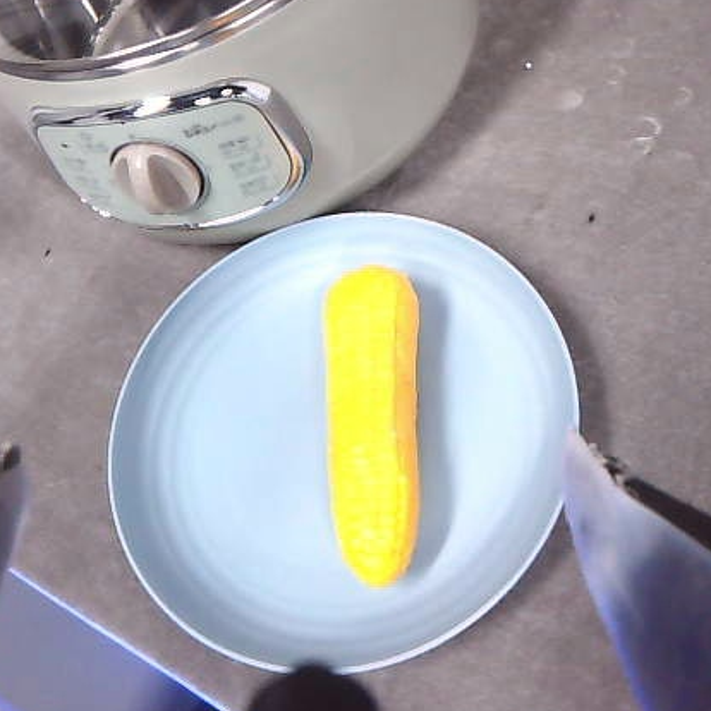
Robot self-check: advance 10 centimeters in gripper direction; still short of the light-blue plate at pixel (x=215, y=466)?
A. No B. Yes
B. Yes
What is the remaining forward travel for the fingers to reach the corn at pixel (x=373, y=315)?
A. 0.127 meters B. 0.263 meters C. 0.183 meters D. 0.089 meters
C. 0.183 meters
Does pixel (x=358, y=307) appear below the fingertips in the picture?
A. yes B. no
B. no
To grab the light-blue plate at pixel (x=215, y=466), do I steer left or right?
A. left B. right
A. left
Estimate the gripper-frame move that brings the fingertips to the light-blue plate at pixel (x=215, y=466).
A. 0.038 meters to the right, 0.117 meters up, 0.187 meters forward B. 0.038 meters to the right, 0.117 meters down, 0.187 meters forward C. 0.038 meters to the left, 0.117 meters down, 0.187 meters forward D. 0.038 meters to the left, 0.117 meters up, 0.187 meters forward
C. 0.038 meters to the left, 0.117 meters down, 0.187 meters forward
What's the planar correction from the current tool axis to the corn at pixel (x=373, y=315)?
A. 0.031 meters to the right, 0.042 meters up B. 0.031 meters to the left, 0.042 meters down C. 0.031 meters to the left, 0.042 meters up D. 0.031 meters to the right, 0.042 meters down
D. 0.031 meters to the right, 0.042 meters down
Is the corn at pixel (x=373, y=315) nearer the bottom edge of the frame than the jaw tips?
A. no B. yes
A. no
